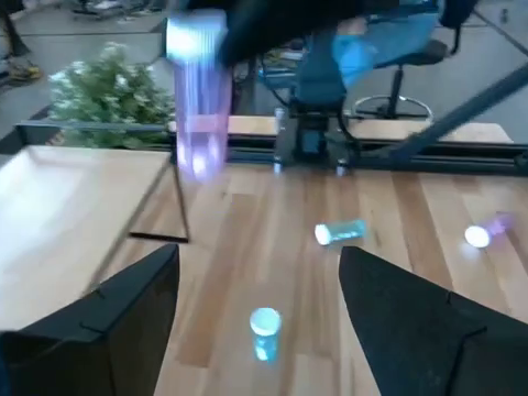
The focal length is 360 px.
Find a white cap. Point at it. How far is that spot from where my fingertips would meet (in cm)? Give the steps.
Where the fingertips would meet: at (267, 263), depth ≈ 11.0 cm
White cap: at (265, 319), depth ≈ 33.7 cm
Forward = object depth − fingertip depth = 33.7 − 11.0 = 22.7 cm
Right of the fingertips ≈ 1.9 cm
Down from the fingertips ≈ 9.3 cm
Total distance = √(forward² + right² + down²) = √(22.7² + 1.9² + 9.3²) = 24.6 cm
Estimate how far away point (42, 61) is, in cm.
383.7
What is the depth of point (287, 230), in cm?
51.5
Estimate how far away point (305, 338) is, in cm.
38.5
